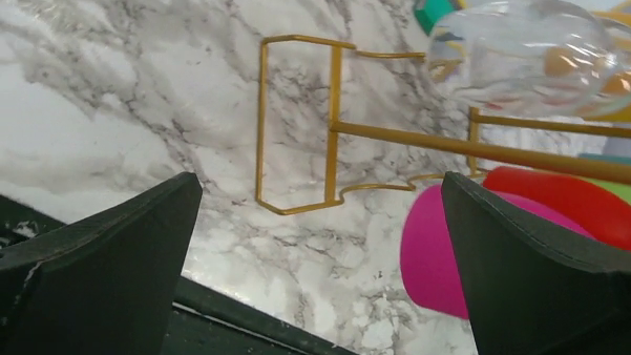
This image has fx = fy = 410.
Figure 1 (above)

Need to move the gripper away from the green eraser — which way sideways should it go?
left
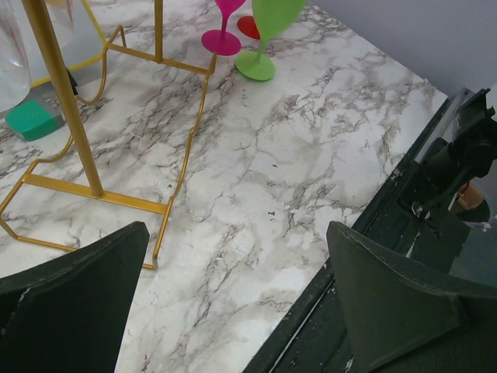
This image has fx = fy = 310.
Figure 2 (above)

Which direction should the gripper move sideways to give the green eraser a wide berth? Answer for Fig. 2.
right
